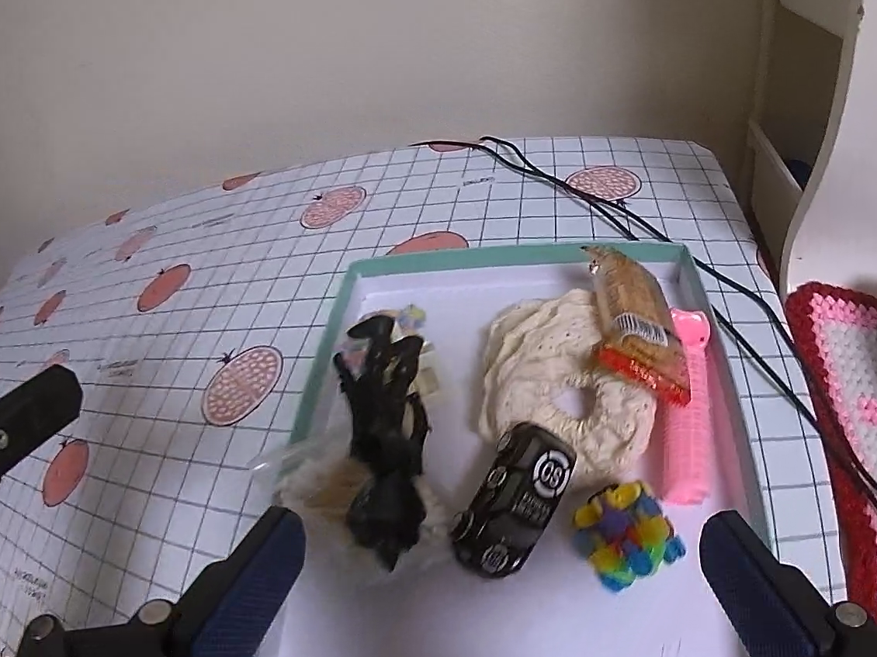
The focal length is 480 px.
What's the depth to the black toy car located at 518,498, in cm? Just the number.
19.2

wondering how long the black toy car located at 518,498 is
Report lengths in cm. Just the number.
6.7

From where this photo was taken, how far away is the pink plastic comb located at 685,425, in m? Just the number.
0.215

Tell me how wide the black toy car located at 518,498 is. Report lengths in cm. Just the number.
3.2

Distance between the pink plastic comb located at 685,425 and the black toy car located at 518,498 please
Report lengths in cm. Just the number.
8.8

